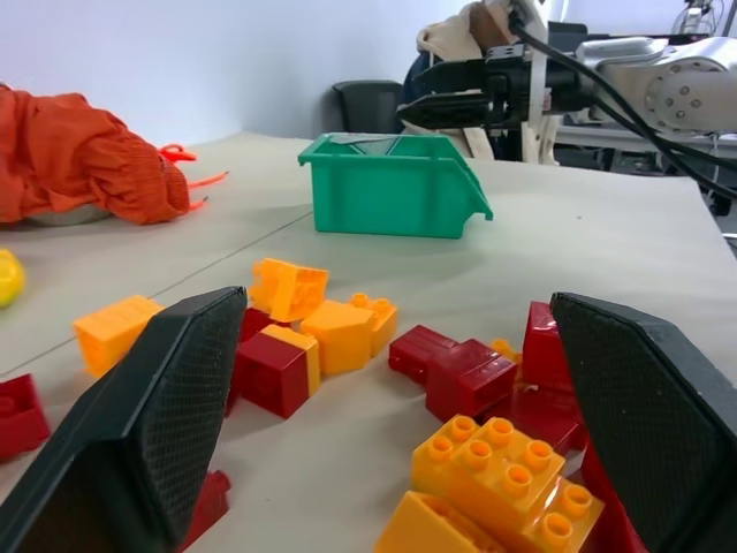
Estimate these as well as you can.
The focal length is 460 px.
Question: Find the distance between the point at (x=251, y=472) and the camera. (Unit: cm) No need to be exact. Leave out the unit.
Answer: 19

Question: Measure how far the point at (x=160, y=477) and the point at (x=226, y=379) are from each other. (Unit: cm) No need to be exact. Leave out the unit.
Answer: 3

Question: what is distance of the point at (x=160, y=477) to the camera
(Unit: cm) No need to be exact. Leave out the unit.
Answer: 6

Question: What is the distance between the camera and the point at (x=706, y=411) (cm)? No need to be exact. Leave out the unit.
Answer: 6

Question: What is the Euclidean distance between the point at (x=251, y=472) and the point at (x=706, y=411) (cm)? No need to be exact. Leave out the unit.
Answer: 18

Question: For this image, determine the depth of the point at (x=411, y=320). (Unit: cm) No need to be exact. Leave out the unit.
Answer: 30

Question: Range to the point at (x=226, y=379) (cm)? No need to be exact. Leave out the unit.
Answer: 9

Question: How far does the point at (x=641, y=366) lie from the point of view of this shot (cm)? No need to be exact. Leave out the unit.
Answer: 7

